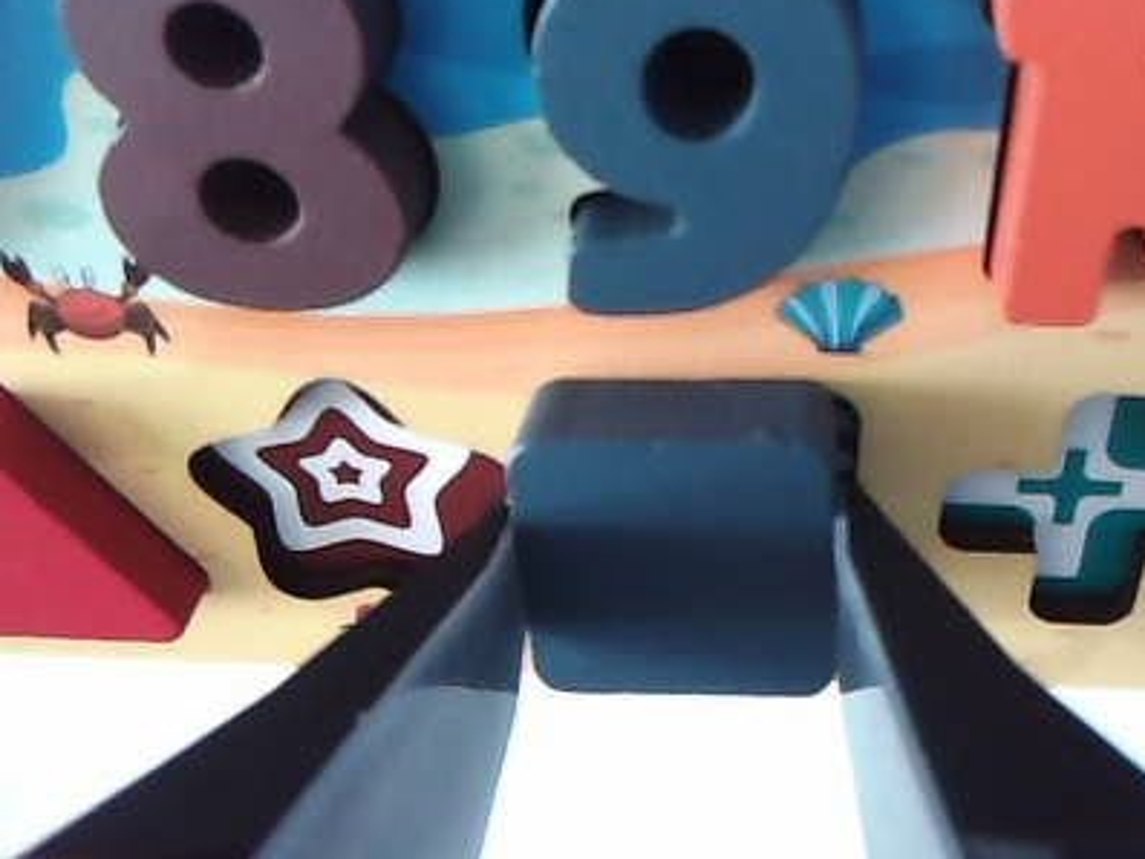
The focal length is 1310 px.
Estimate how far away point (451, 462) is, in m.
0.15
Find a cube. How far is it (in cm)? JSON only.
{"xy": [682, 534], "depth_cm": 12.6}
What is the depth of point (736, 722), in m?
0.17
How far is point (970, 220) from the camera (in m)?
0.12
